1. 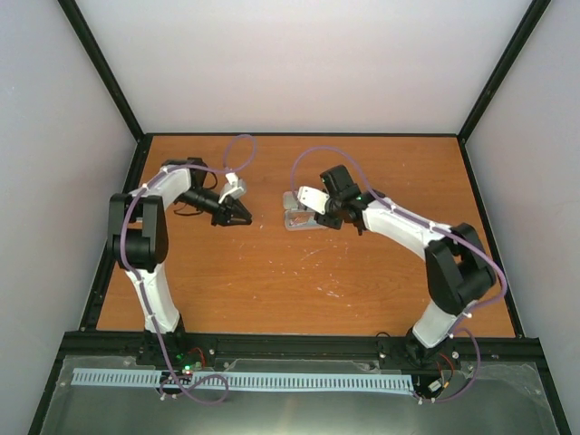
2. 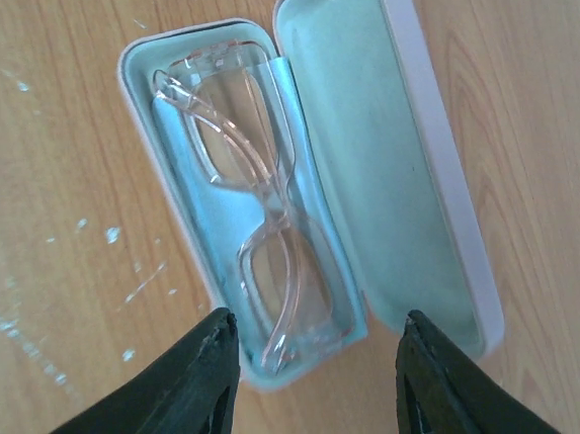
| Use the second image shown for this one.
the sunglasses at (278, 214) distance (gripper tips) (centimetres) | 9 |
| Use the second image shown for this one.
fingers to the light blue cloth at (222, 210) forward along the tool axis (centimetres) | 8 |
